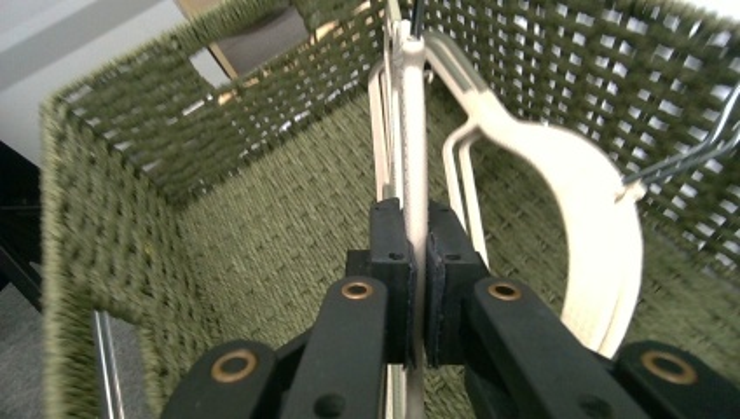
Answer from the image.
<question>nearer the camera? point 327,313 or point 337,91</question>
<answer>Point 327,313.</answer>
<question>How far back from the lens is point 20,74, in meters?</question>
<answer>1.011 m.</answer>
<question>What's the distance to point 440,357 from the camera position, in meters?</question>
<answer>0.083 m.</answer>
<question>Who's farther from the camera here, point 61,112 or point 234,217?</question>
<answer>Point 234,217.</answer>
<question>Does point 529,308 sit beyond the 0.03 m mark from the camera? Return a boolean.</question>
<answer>True</answer>
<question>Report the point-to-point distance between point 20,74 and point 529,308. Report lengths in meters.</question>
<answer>1.405 m.</answer>
